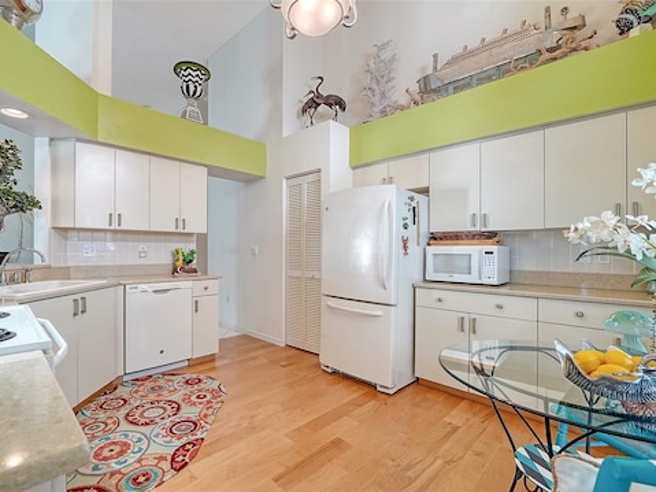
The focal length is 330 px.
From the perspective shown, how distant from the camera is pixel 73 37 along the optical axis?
2.63 m

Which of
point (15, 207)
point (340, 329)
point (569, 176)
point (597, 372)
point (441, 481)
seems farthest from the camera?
point (340, 329)

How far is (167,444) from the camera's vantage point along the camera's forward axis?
1.79 metres

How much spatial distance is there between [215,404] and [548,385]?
1988 mm

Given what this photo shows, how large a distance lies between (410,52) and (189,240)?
10.4ft

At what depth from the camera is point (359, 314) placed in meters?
2.82

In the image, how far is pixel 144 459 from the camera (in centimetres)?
164

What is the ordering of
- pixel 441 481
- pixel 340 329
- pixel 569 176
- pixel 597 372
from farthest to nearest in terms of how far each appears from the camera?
pixel 340 329 > pixel 569 176 > pixel 441 481 > pixel 597 372

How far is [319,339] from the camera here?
3447mm

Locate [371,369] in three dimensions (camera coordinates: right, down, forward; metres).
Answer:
(0.33, 1.00, 2.72)

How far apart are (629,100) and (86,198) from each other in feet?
12.9

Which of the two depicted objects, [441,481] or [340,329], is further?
[340,329]

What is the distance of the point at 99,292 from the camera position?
225 centimetres

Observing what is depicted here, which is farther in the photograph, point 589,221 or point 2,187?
point 2,187

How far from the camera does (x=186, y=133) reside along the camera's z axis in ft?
10.6

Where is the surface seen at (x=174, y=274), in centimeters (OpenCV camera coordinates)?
(-165, 31, 333)

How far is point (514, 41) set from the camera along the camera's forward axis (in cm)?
288

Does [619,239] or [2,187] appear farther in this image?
[2,187]

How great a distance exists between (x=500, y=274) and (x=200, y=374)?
103 inches

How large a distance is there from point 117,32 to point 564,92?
5076mm

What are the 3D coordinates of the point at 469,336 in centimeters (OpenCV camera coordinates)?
(102, 67, 258)

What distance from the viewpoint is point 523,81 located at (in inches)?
103

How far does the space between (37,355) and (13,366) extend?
0.34 ft
